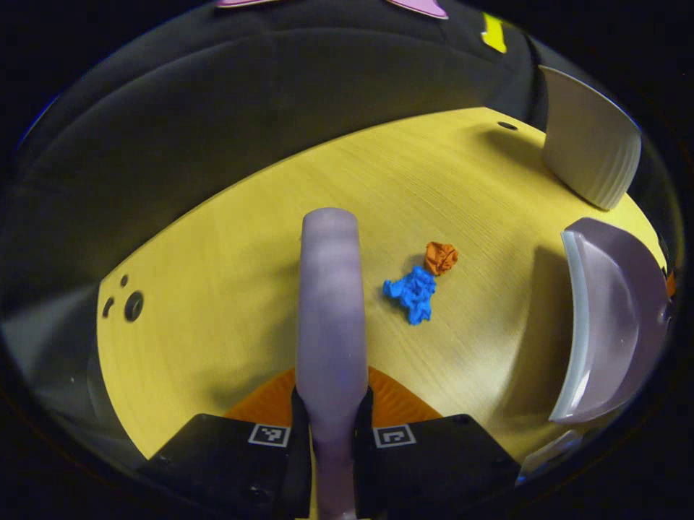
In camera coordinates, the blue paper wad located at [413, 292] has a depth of 7.1 inches.
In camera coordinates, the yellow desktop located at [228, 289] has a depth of 8.2 inches.
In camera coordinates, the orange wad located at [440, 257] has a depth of 7.4 inches.
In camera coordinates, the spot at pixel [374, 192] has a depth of 10.2 inches.
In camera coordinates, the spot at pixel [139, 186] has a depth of 7.5 inches.
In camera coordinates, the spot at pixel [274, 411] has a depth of 3.1 inches.
